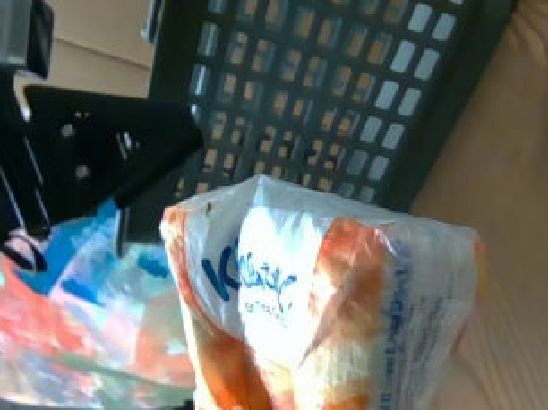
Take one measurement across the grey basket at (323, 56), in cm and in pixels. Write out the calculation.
Physical size ≈ 28.1 cm
Edge pixels: (151, 84), (475, 84)
Size in the image = 475 - 151 = 324 px
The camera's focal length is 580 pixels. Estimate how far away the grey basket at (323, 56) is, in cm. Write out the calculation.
Depth = focal length * physical size / size in the image = 580 * 28.1 / 324 = 50.3 cm
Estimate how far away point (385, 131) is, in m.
0.54
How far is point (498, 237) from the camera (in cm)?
41.5
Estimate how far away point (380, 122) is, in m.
0.53
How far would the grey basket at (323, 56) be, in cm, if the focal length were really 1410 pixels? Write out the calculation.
Depth = focal length * physical size / size in the image = 1410 * 28.1 / 324 = 122.3 cm
